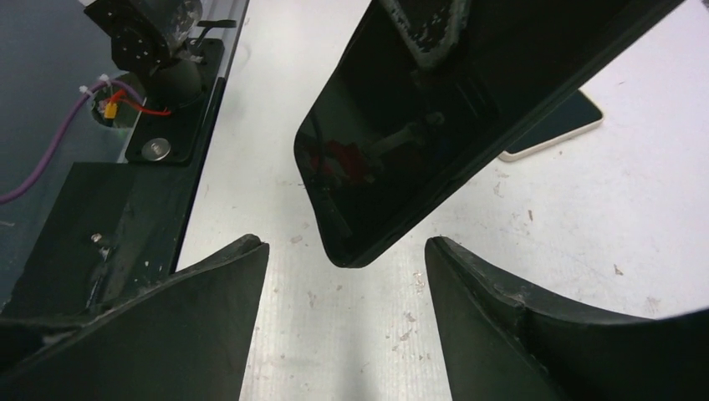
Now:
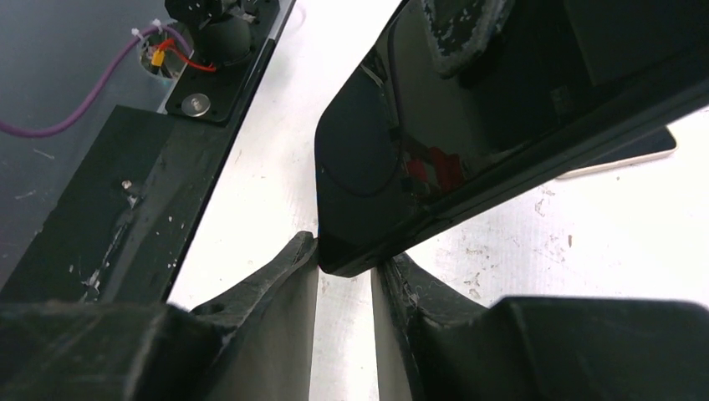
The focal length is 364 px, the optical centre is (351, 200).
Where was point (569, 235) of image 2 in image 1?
[529, 210]
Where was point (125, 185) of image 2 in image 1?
[95, 238]
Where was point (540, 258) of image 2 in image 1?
[507, 236]
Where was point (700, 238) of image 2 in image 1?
[639, 193]
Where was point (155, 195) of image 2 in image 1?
[128, 243]
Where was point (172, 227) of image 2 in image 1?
[150, 271]
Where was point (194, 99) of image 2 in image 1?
[153, 144]
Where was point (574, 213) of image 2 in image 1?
[529, 190]
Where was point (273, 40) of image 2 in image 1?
[223, 78]
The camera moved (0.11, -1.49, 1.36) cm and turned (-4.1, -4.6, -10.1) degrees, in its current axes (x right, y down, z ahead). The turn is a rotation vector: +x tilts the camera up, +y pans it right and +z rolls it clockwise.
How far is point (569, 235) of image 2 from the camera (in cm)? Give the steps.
Match in image 1: (529, 210)
Lens distortion: small
With the camera's turn undone = (529, 210) rotated by (4.1, 4.6, 10.1) degrees = (564, 219)
Disparity in y = 219 − 235 = -16 px
Pixels from centre = 219 − 200 = 19 px
Depth = (focal length × move down − pixels from centre × move ahead) ÷ disparity = (364 × (-1.49) − 19 × 1.36) ÷ (-16) = (-542.36 − 25.84) ÷ (-16) = -568.2 ÷ (-16) = 35.5 cm
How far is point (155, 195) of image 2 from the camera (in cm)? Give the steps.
Match in image 1: (128, 243)
Lens distortion: small
With the camera's turn undone = (128, 243) rotated by (4.1, 4.6, 10.1) degrees = (165, 180)
Disparity in y = 180 − 195 = -15 px
Pixels from centre = 180 − 200 = -20 px
Depth = (focal length × move down − pixels from centre × move ahead) ÷ disparity = (364 × (-1.49) − (-20) × 1.36) ÷ (-15) = (-542.36 − (-27.2)) ÷ (-15) = -515.16 ÷ (-15) = 34.3 cm
